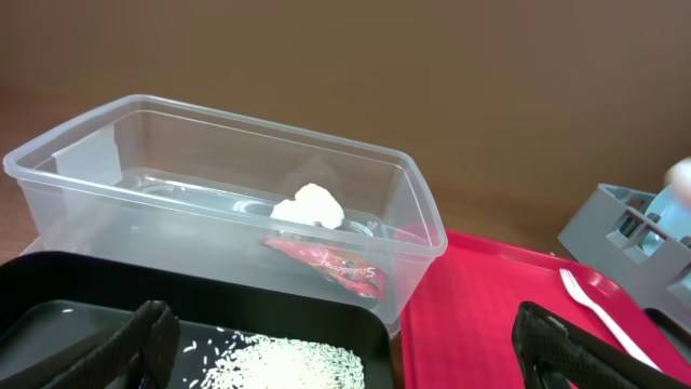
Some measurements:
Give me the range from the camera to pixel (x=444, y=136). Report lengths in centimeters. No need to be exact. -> Looks like 61 cm.
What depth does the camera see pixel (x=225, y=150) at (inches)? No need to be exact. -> Roughly 16 in.
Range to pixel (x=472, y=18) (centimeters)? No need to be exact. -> Roughly 51 cm from the viewpoint.
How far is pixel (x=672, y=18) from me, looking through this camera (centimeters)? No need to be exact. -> About 52 cm from the camera.
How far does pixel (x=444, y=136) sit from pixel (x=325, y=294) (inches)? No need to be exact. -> About 16 in.
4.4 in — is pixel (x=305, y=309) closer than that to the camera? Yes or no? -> no
